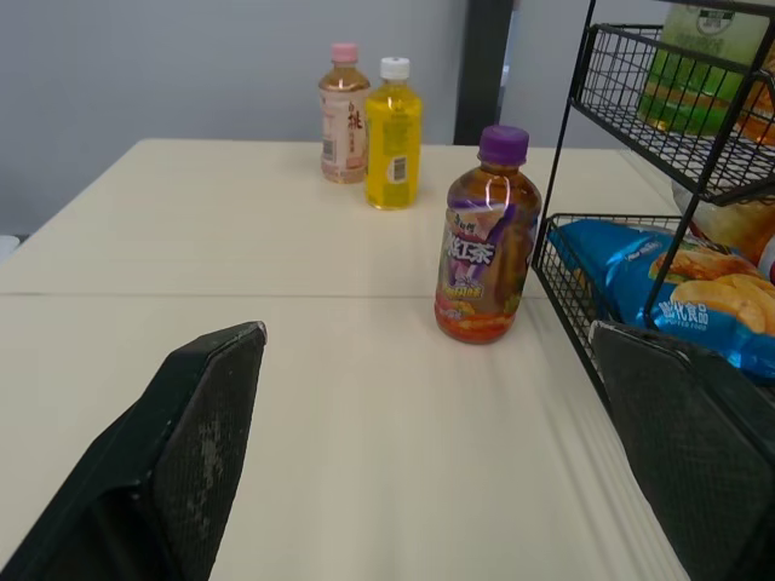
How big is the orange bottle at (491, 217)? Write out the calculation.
Actual size ≈ 15.3 cm
Edges: (476, 341), (503, 127)
Size in the image = sqrt((503 - 476)^2 + (341 - 127)^2) = 216 px
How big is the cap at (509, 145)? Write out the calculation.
Actual size ≈ 2.9 cm
Edges: (479, 142), (526, 148)
Size in the image = sqrt((526 - 479)^2 + (148 - 142)^2) = 47 px
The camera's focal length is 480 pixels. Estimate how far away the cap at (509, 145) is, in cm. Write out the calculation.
Distance from the camera = focal length * actual size / size in the image = 480 * 2.9 / 47 = 29.6 cm
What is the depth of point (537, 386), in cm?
32.8
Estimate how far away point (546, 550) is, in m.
0.235
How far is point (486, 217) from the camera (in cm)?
30.5
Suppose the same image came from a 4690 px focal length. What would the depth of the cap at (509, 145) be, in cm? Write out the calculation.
Distance from the camera = focal length * actual size / size in the image = 4690 * 2.9 / 47 = 289.4 cm
